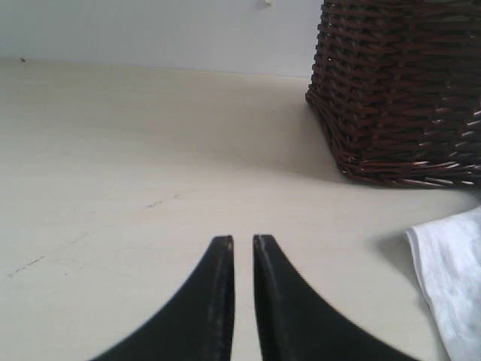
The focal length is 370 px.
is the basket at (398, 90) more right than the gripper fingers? Yep.
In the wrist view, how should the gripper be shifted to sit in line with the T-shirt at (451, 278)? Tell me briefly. 0.173m right and 0.125m down in the gripper frame.
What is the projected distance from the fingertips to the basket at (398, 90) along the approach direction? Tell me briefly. Around 0.250m forward.
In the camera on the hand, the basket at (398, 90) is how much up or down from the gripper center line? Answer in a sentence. Shift 0.013m up to line up.
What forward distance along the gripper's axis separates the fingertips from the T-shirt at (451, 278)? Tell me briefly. 0.154m from the fingertips.
